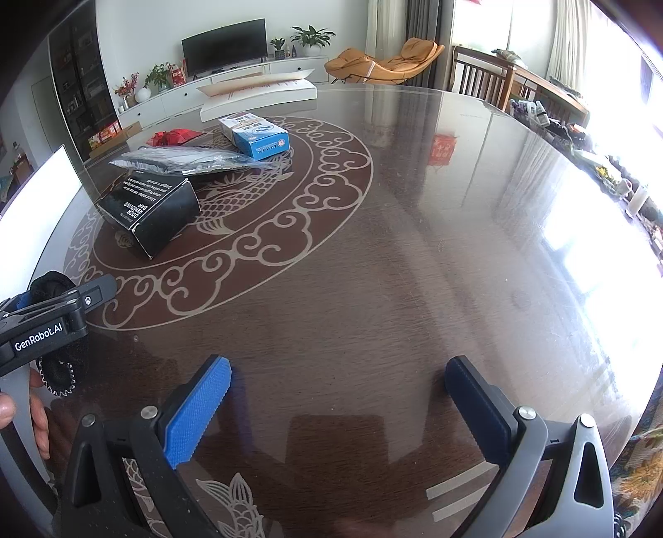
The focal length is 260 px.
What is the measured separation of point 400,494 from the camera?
0.267 ft

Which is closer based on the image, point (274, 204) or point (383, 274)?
point (383, 274)

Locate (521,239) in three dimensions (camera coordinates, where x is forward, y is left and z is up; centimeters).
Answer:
(16.8, -15.4, 3.7)

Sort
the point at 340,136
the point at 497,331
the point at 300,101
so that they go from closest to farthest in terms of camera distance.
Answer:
the point at 497,331 → the point at 340,136 → the point at 300,101

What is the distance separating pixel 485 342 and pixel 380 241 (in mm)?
91

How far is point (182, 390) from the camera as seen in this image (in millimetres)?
77

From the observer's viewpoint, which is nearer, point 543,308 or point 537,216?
point 543,308

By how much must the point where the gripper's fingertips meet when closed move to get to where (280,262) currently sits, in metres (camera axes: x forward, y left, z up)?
(0.024, 0.035, 0.050)

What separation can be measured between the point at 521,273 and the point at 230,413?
0.202 meters

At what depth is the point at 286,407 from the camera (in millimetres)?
106

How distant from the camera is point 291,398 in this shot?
4.27 inches

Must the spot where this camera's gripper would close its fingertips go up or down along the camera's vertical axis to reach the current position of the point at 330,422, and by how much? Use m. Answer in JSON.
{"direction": "down", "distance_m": 0.025}

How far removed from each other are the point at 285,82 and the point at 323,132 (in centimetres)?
26.7

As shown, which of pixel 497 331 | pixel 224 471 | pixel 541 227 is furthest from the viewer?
pixel 541 227

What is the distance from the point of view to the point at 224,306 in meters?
0.135

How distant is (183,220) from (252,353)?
0.123 metres

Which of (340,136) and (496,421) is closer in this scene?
(496,421)

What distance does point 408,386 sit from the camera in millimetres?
111

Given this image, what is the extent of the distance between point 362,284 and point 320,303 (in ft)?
0.087

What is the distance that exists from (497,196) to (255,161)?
234 millimetres

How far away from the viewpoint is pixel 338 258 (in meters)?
0.154

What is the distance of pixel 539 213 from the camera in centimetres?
19.2

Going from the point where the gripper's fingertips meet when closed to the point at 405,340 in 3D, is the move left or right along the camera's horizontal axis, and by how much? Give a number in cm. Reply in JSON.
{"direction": "right", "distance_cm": 3.5}

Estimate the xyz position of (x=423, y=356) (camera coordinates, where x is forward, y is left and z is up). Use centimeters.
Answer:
(12.0, -4.4, -3.6)

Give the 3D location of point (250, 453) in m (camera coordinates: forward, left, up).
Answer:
(0.092, 0.039, -0.077)

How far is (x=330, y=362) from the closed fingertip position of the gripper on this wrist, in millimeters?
11

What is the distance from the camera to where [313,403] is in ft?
0.352
